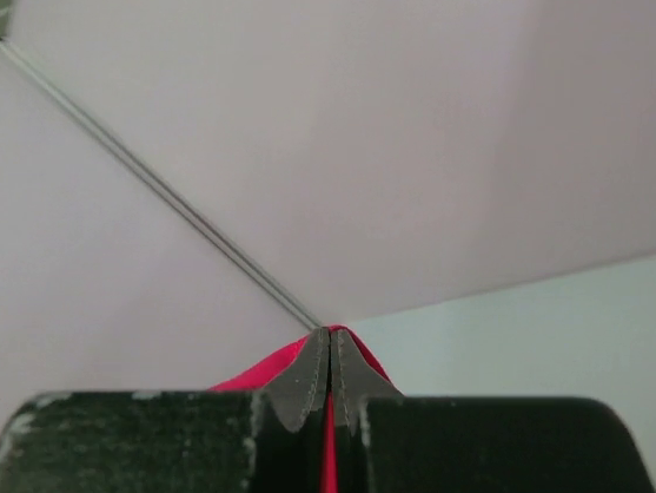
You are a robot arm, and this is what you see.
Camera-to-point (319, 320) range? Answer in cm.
roughly 117.3cm
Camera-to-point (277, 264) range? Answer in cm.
roughly 105.9cm
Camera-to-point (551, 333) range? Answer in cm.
roughly 65.1cm
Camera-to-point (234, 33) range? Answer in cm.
roughly 64.1cm
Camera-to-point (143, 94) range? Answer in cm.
roughly 79.5cm
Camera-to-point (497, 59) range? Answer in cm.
roughly 55.0cm
